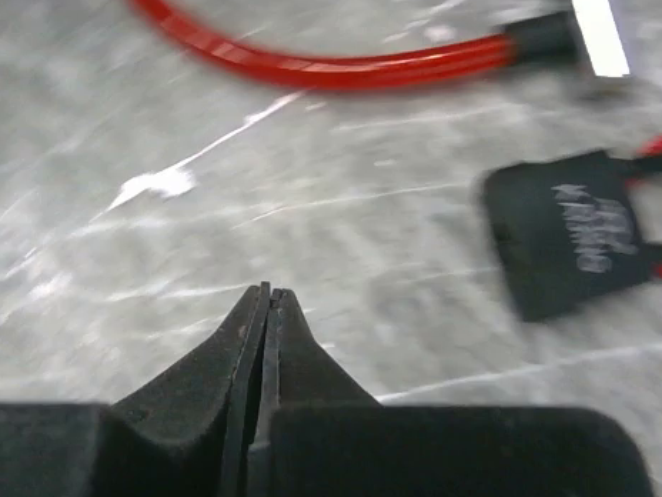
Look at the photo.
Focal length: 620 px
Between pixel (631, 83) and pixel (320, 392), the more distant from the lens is pixel (631, 83).
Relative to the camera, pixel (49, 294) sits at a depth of 241 mm.
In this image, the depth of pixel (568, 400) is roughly 242 mm.
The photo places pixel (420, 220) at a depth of 249 mm.
